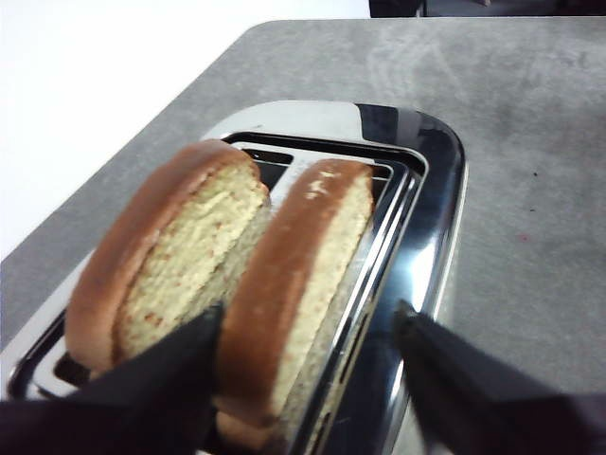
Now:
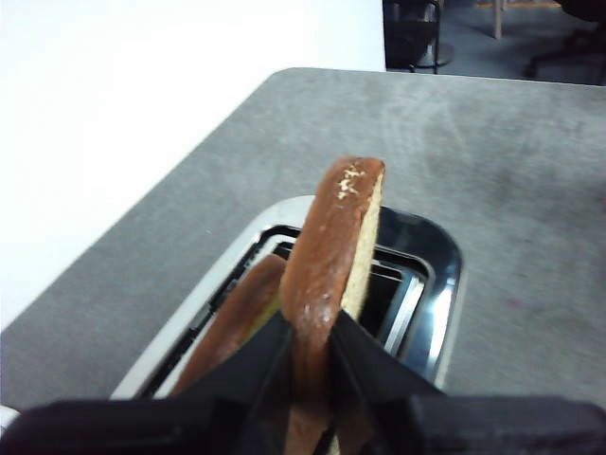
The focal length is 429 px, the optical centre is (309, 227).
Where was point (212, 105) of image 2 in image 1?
[183, 59]
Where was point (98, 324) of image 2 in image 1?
hidden
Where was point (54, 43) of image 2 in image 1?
out of view
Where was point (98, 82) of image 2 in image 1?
[47, 25]
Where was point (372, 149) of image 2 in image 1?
[359, 94]
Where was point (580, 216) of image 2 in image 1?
[592, 145]
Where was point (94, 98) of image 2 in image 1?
[44, 42]
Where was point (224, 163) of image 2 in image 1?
[198, 119]
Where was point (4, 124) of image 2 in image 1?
out of view
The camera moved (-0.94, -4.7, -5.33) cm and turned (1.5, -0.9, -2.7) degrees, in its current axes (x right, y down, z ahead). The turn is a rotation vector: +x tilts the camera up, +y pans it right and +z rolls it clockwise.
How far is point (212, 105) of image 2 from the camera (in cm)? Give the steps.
Same point in image 1: (183, 59)
Lens distortion: small
Corrected for the turn = (183, 59) rotated by (-1.5, 0.9, 2.7) degrees = (199, 67)
Disparity in y = 67 - 105 = -38 px
Pixels from centre = 67 - 227 = -160 px
Depth = (focal length * move down - pixels from centre * move ahead) / disparity = (429 * (-4.7) - (-160) * (-5.33)) / (-38) = (-2016.3 - 852.8) / (-38) = -2869.1 / (-38) = 75.5 cm
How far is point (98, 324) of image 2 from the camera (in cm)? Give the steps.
Same point in image 1: hidden, so can't triangulate
Depth: about 50.8 cm
